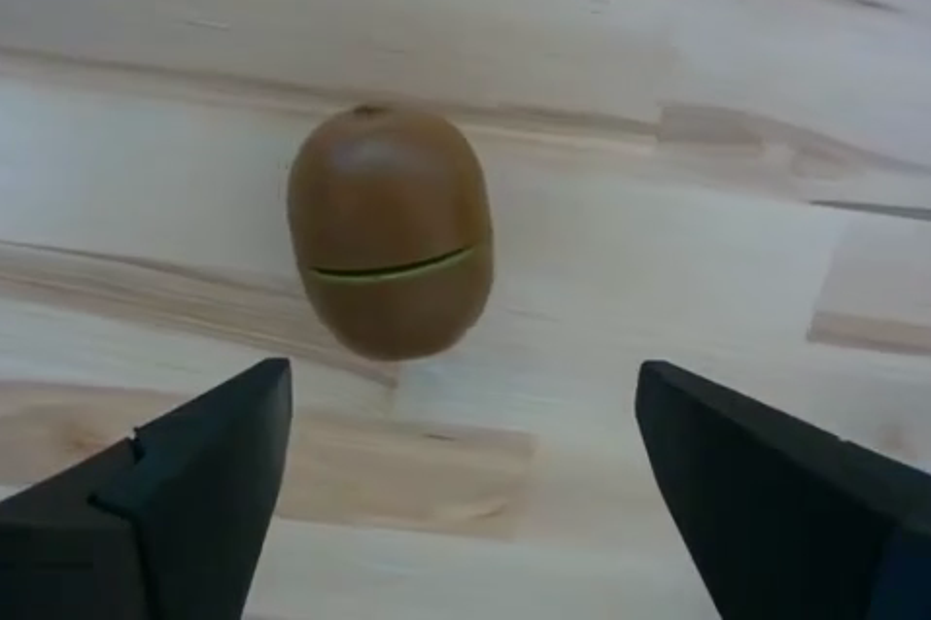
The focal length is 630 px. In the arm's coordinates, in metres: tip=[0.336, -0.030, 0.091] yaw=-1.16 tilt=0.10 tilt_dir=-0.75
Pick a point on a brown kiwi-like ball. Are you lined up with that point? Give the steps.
Brown kiwi-like ball: pixel (389, 208)
Going straight down, the gripper lands at: (410, 230)
Error right in the picture ≈ -0.009 m
Error up in the picture ≈ 0.018 m
Picture right, in the arm's axes = (cos(yaw), sin(yaw)) = (cos(-1.16), sin(-1.16)) = (0.399, -0.917)
Picture up, in the arm's axes = (-sin(yaw), cos(yaw)) = (0.917, 0.399)
Move = error right × picture right + error up × picture up = -0.009 × (0.399, -0.917) + 0.018 × (0.917, 0.399) = (0.013, 0.015) m
Goal = tip + move = (0.336, -0.030) + (0.013, 0.015) = (0.349, -0.015) m
Distance to move = √(0.013² + 0.015²) = 0.01985 m
Lined up (within 0.02 m)? 0.01985 < 0.02, so yes
